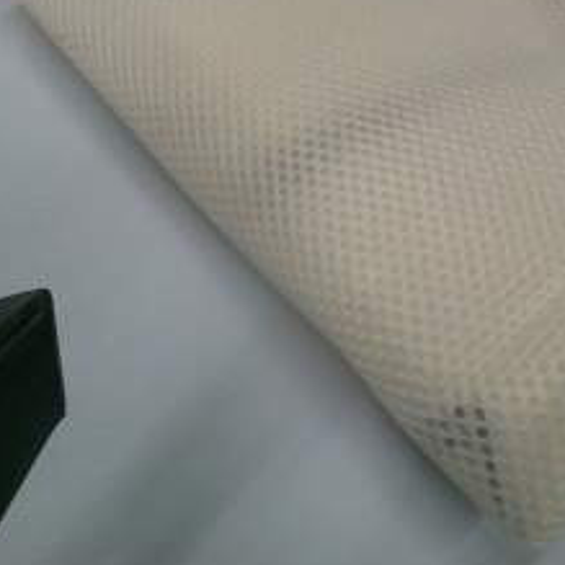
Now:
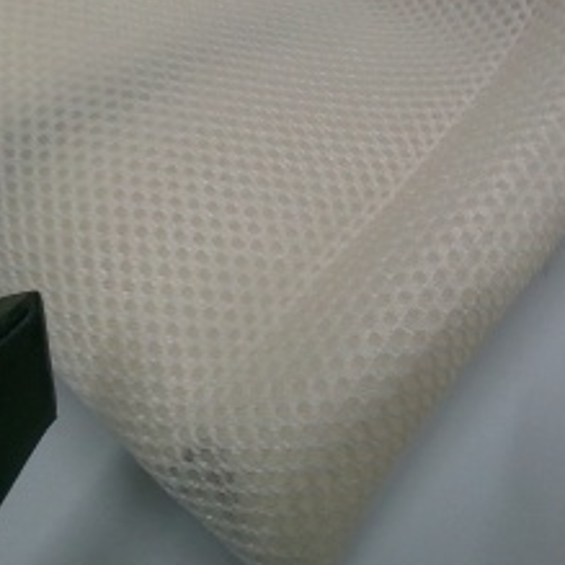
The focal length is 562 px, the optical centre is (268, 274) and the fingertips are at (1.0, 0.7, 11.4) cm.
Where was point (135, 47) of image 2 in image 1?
[391, 77]
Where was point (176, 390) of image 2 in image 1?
[452, 358]
